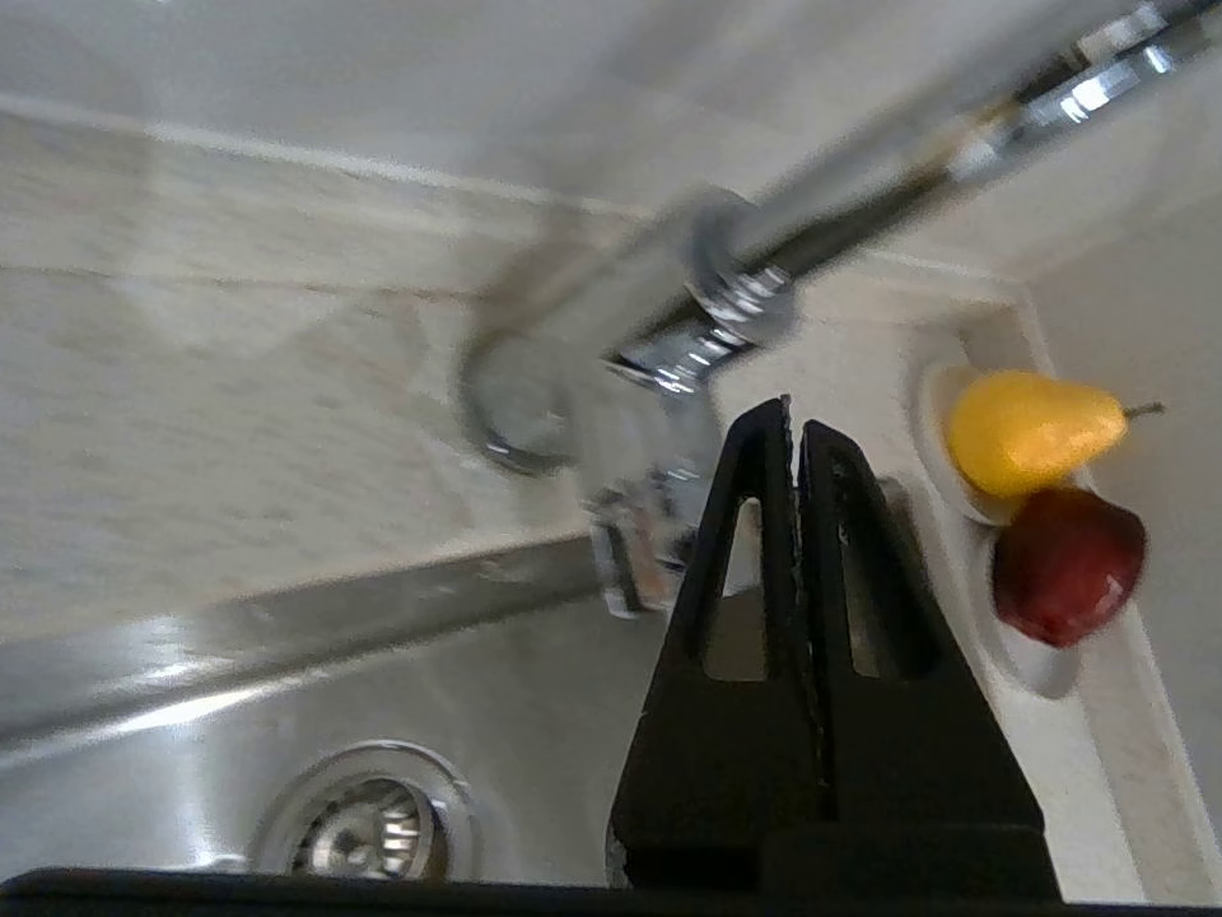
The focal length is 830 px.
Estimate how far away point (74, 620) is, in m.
0.180
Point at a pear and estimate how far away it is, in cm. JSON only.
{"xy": [1030, 431], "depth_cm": 46.1}
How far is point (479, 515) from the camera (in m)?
0.259
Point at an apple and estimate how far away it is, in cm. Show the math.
Pixel: (1067, 564)
Edges: (1028, 635), (1099, 497)
Size in the image = √((1099 − 1028)² + (635 − 497)²) = 155 px
True size ≈ 8.6 cm
Depth = focal length × true size / size in the image = 830 × 8.6 / 155 = 46.1 cm
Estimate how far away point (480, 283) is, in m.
0.272
